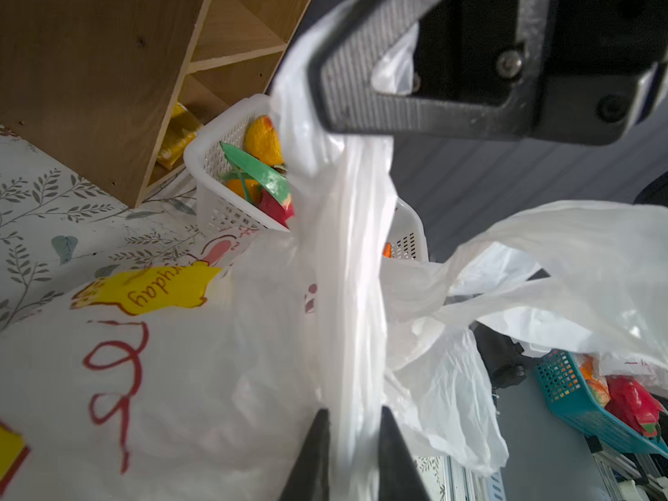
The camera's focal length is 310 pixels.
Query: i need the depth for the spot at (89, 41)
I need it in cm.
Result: Approximately 27.9 cm
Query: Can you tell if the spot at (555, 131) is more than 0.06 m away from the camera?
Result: Yep
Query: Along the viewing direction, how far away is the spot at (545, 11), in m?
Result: Approximately 0.082 m
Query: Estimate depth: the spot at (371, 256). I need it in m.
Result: Approximately 0.084 m
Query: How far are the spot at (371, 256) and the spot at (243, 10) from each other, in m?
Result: Approximately 0.558 m
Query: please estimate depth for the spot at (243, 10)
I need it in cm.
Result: Approximately 48.9 cm
